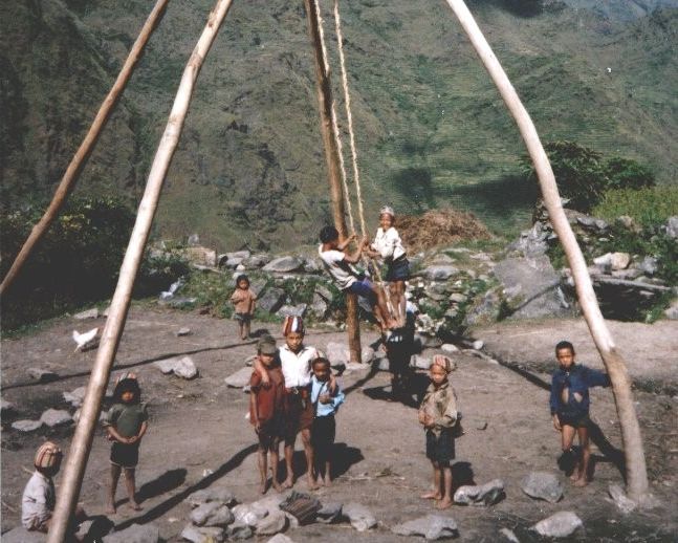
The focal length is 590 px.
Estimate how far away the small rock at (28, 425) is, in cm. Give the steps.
Endpoints: (11, 425), (41, 425)
Physical size ≈ 35.7 cm
Apparent size = 41 − 11 = 30 px
Distance = focal length × physical size ÷ apparent size = 590 × 35.7 ÷ 30 = 702.1 cm
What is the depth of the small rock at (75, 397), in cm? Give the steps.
Endpoints: (62, 395), (85, 395)
Physical size ≈ 30.4 cm
Apparent size = 85 − 62 = 23 px
Distance = focal length × physical size ÷ apparent size = 590 × 30.4 ÷ 23 = 779.8 cm
